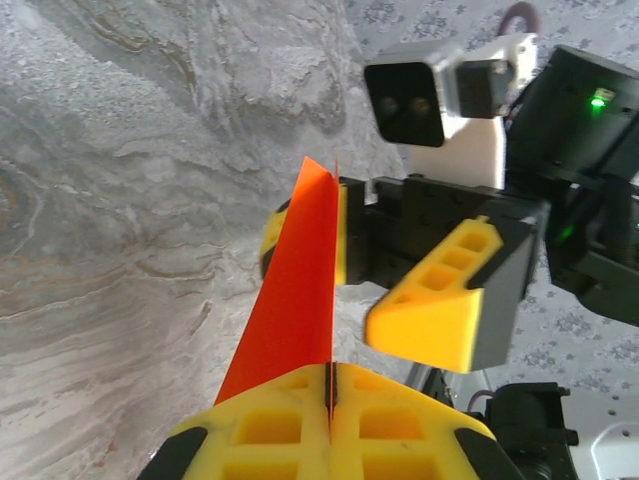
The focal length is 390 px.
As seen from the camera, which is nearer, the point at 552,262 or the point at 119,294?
the point at 119,294

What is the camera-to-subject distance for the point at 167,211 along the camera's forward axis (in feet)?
0.761

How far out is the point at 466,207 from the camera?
0.181 m

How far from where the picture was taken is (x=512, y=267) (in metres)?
0.142

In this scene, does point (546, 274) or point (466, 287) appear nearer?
point (466, 287)

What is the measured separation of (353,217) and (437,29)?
505 mm

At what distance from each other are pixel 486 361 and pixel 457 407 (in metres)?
0.461

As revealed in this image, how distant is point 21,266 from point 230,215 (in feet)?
0.428

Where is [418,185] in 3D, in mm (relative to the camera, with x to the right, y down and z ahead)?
(47, -28, 197)

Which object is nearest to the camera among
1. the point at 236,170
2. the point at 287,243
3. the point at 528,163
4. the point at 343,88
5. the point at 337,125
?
the point at 287,243

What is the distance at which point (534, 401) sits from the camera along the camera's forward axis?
1.209ft

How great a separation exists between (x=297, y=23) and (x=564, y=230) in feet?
1.171

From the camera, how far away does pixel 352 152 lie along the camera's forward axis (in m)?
0.475

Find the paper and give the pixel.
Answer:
[295,289]

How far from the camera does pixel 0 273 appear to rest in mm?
158

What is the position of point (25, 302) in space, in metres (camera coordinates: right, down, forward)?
(-0.125, 0.026, 0.162)

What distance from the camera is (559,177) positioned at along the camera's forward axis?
0.217 metres

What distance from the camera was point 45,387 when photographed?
16.0 centimetres
